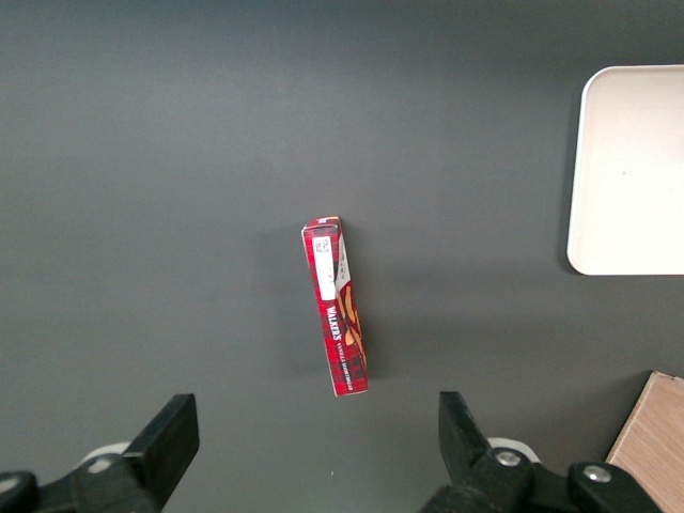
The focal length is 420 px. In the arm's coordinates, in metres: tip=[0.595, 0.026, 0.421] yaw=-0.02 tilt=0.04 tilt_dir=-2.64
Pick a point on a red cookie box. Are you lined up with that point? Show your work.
Red cookie box: at (337, 308)
Going straight down, the gripper lands at: (344, 247)
Error right in the image ~ -0.007 m
Error up in the image ~ -0.060 m
Image right, in the arm's axes = (cos(yaw), sin(yaw)) = (cos(-0.02), sin(-0.02)) = (1.000, -0.020)
Image up, in the arm's axes = (-sin(yaw), cos(yaw)) = (0.020, 1.000)
Move = error right * image right + error up * image up = -0.007 * (1.000, -0.020) + (-0.060) * (0.020, 1.000) = (-0.008, -0.060) m
New position = tip + move = (0.595, 0.026) + (-0.008, -0.060) = (0.587, -0.034) m
Distance to move = sqrt((-0.008)**2 + (-0.060)**2) = 0.061 m
Lined up (within 0.02 m)? 0.061 >= 0.02, so no
